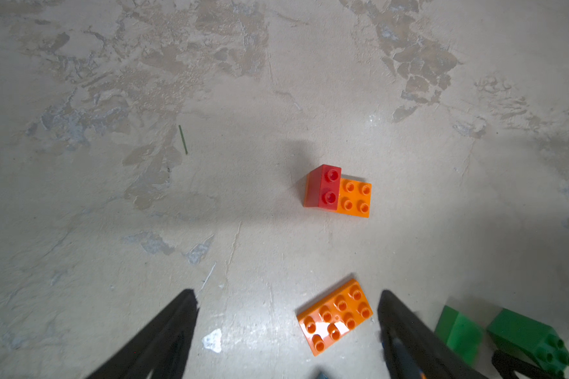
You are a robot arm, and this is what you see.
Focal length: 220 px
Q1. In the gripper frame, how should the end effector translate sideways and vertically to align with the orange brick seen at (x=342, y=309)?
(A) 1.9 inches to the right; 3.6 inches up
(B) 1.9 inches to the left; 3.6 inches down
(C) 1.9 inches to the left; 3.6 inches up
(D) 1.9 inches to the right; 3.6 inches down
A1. D

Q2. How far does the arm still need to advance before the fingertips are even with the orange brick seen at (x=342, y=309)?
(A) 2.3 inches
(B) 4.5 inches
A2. A

